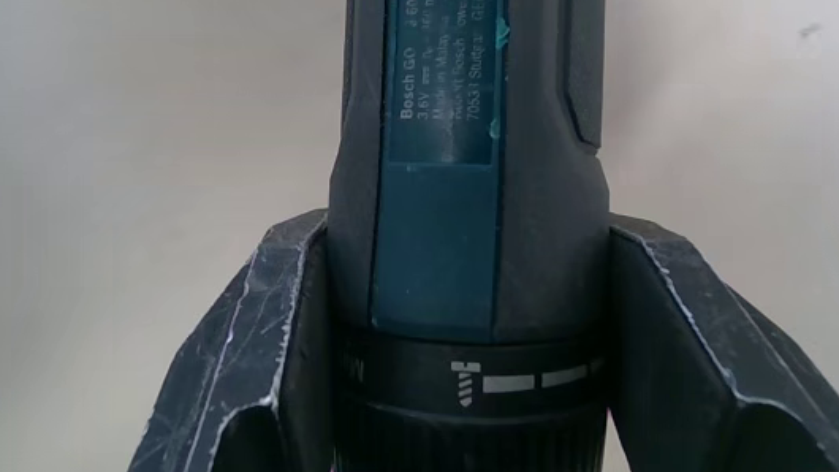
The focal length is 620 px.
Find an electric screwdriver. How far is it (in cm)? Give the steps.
Position in the image: (470, 198)
Edge pixels: (337, 156), (596, 156)
Size in the image = 596 − 337 = 259 px
True size ≈ 3.2 cm
Depth = focal length × true size ÷ size in the image = 620 × 3.2 ÷ 259 = 7.7 cm
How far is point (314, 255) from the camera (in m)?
0.079
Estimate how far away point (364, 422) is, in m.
0.076
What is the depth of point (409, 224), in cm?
7.2
